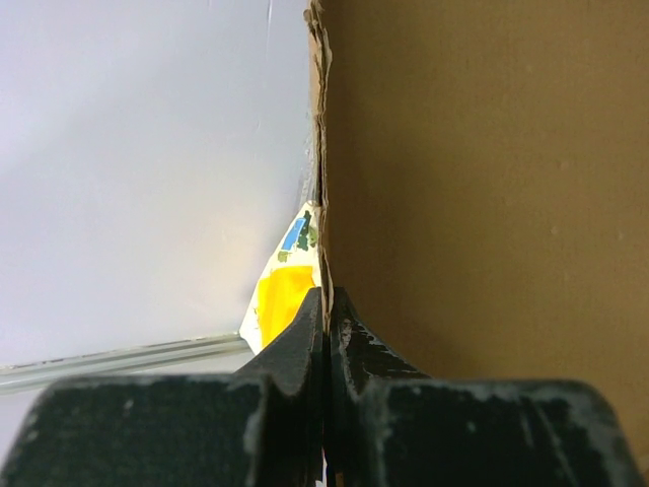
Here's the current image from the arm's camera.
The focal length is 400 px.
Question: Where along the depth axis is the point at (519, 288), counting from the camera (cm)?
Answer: 20.7 centimetres

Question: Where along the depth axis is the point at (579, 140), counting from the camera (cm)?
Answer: 20.8 centimetres

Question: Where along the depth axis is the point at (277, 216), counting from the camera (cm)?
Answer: 66.1 centimetres

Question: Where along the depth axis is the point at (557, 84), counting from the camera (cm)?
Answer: 19.9 centimetres

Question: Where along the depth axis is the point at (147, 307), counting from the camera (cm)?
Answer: 68.1 centimetres

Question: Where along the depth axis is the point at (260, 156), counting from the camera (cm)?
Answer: 58.4 centimetres

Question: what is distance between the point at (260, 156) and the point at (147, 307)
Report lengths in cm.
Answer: 33.5 centimetres

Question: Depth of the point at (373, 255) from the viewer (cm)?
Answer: 17.7 centimetres

